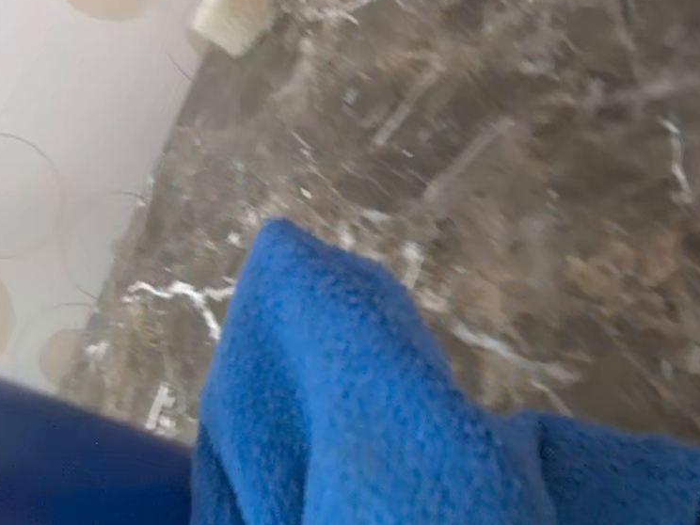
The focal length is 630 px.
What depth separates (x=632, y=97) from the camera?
18.1 centimetres

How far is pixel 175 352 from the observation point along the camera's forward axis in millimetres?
376

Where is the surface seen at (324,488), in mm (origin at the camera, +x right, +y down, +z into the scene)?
(-3, 26, 77)

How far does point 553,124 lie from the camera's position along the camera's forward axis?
20.1 centimetres

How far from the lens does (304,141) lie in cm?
34.0

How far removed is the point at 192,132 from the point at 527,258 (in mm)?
373

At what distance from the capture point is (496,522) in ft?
0.231

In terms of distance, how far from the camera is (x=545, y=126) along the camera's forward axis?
20.4 centimetres

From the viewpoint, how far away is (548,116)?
204 millimetres

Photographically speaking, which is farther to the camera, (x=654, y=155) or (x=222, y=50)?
(x=222, y=50)

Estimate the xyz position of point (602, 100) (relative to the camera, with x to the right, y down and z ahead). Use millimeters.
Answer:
(75, -45, 189)

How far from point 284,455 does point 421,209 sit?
16.1 cm

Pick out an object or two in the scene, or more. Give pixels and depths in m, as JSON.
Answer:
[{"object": "cloth", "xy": [373, 457], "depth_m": 0.074}]

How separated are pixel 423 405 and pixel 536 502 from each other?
0.055ft

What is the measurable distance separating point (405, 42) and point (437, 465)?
249 millimetres

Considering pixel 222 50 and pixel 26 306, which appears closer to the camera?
pixel 222 50

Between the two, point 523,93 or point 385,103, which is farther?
point 385,103

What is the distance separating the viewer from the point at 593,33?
7.94 inches
